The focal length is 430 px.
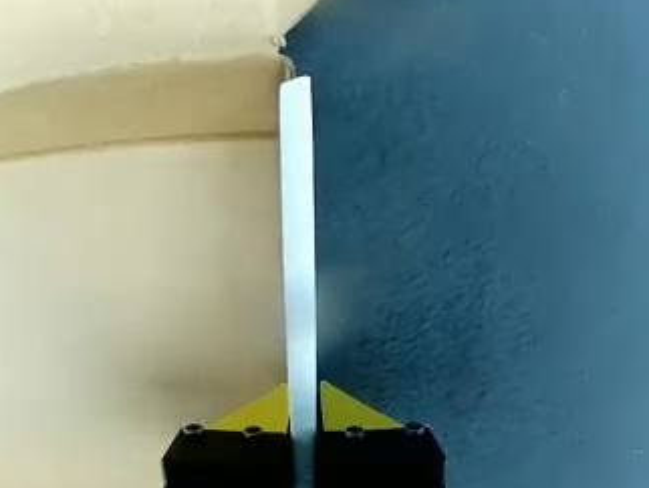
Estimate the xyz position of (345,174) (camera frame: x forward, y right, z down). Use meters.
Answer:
(0.111, 0.006, -0.018)

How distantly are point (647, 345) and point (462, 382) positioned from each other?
80 mm

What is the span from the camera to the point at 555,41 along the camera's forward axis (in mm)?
114

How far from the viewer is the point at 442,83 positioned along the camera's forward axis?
11.2cm

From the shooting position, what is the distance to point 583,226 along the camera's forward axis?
0.116 metres

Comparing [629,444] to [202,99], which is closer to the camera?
[202,99]

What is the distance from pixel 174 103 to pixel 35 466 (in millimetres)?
127

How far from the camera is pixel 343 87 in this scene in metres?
0.110

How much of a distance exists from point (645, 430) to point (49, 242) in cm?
22.3

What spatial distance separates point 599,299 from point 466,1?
0.343 feet

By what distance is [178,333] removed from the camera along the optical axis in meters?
0.107

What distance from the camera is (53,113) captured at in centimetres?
9.0

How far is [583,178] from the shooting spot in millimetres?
116

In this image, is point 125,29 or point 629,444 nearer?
point 125,29

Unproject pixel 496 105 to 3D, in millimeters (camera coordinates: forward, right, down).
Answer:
(113, 51, -40)

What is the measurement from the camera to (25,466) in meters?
0.104

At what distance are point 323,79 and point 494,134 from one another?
52 mm

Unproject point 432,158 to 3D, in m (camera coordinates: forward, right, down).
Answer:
(0.113, 0.030, -0.023)

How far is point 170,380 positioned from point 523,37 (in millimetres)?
148

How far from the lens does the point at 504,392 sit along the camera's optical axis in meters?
0.117

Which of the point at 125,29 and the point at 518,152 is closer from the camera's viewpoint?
the point at 125,29
